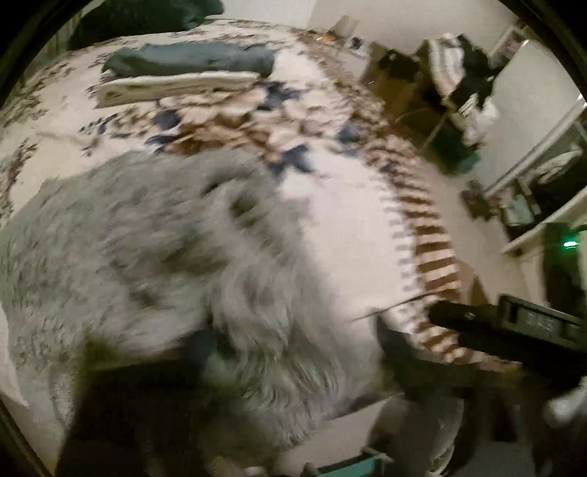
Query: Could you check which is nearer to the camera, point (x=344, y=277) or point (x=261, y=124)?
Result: point (x=344, y=277)
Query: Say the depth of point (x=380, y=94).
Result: ~1343 mm
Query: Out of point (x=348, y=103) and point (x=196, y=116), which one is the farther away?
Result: point (x=348, y=103)
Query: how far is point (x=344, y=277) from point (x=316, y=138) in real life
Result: ~218 mm
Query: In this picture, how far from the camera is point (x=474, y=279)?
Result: ~885 mm
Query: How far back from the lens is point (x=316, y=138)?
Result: ~316 mm
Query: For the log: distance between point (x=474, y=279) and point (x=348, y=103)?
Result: ~1065 mm
